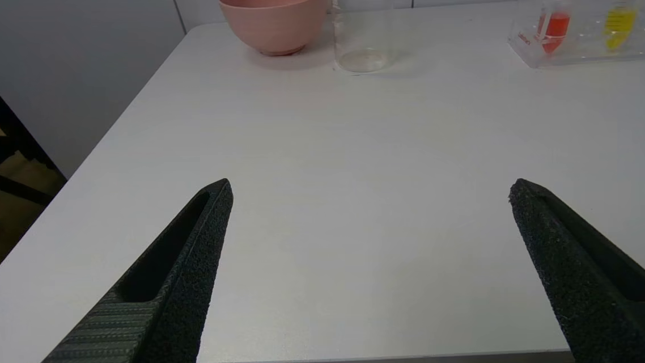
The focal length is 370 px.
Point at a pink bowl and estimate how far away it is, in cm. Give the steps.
Pixel: (275, 26)
Edge pixels: (231, 27), (321, 27)
Apparent size = 321 - 231 = 90 px
Physical size ~ 12.0 cm
Depth = focal length * physical size / apparent size = 370 * 12.0 / 90 = 49.3 cm
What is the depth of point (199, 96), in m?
0.445
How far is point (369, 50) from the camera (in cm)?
45.1
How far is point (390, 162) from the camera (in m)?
0.331
